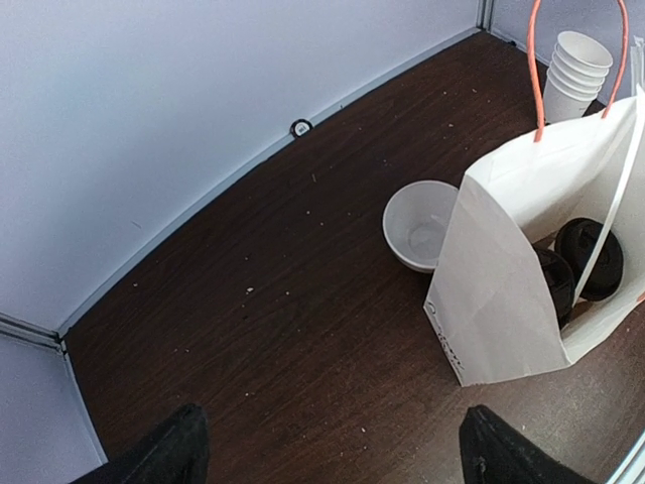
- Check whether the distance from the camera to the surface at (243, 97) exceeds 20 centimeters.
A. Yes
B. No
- A
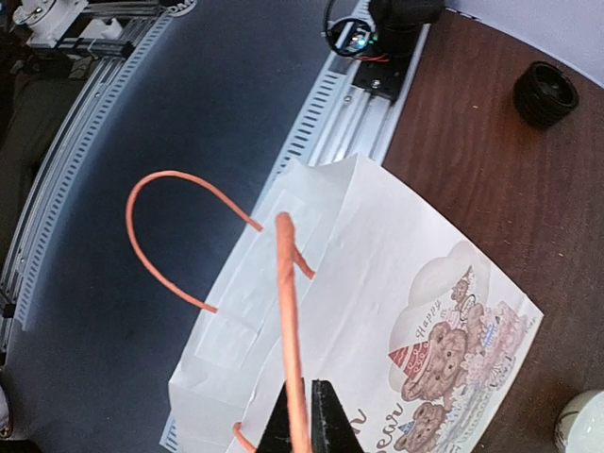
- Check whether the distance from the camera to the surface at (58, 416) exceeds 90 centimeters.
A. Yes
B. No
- B
